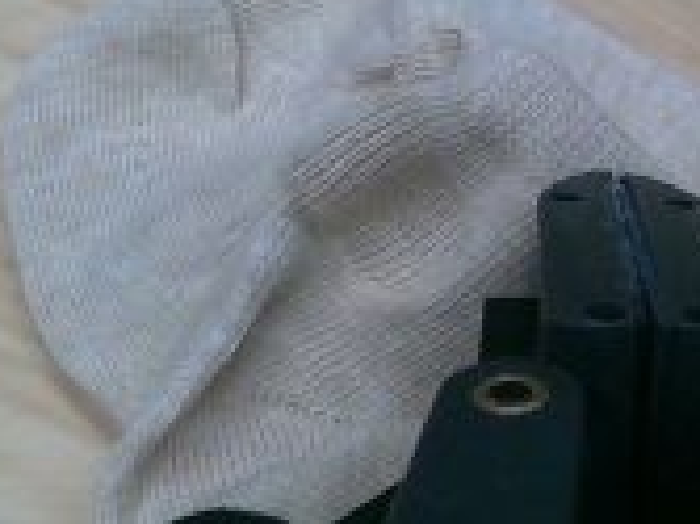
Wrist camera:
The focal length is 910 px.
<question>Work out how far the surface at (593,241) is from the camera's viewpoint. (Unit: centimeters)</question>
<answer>Approx. 8.4 centimeters.</answer>
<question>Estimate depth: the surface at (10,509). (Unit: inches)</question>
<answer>Approx. 4.3 inches.</answer>
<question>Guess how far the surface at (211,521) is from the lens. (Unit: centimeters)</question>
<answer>Approx. 6.6 centimeters.</answer>
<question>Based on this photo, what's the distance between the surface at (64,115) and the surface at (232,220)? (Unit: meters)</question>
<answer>Approx. 0.027 meters.</answer>
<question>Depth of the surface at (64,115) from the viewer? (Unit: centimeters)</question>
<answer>Approx. 11.5 centimeters.</answer>
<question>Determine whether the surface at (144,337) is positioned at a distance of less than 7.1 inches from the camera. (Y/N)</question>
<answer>Y.</answer>
